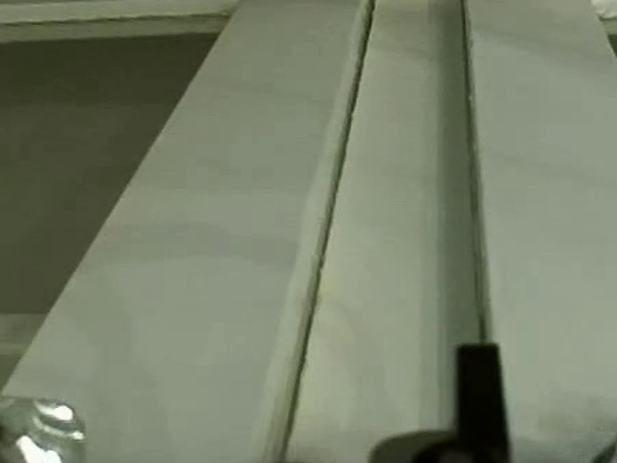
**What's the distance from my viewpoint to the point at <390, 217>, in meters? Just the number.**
0.311

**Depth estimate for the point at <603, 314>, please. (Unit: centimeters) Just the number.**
23.1

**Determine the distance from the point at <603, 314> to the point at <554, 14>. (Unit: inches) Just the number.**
9.3

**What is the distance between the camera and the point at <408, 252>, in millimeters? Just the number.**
292

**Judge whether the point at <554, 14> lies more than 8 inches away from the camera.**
Yes

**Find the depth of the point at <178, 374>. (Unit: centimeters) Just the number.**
23.1

